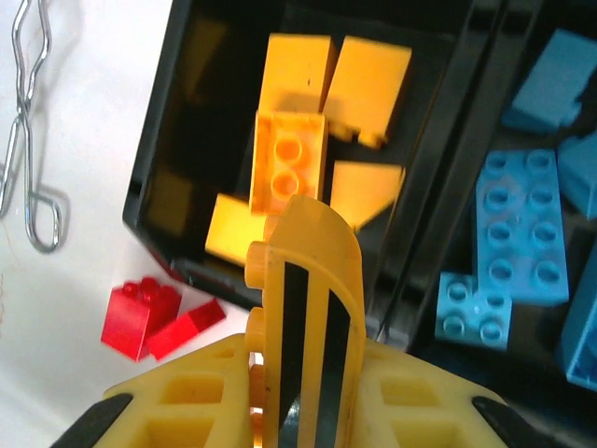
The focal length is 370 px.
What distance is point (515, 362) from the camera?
178mm

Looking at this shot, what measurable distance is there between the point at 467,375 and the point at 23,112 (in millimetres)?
339

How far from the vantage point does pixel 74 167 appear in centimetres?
27.4

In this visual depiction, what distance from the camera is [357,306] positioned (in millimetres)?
66

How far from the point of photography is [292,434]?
0.254ft

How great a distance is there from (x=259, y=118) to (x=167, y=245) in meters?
0.079

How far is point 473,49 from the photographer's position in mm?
114

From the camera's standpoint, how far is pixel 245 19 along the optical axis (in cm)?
18.0

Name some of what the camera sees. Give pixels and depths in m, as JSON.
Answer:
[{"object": "black bin", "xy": [154, 140], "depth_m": 0.155}]

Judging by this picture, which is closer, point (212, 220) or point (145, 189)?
point (145, 189)

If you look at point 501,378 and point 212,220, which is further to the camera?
point 212,220

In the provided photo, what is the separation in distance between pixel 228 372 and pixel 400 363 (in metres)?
0.035

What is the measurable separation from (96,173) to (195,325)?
140 mm

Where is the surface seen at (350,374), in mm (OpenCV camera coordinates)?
(10, 29, 70)

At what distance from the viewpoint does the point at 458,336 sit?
6.68 inches

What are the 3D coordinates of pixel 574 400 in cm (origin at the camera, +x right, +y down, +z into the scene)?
(12.1, 7.7, 15.8)

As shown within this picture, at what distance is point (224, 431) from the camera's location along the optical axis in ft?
0.182

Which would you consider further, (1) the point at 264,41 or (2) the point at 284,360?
(1) the point at 264,41
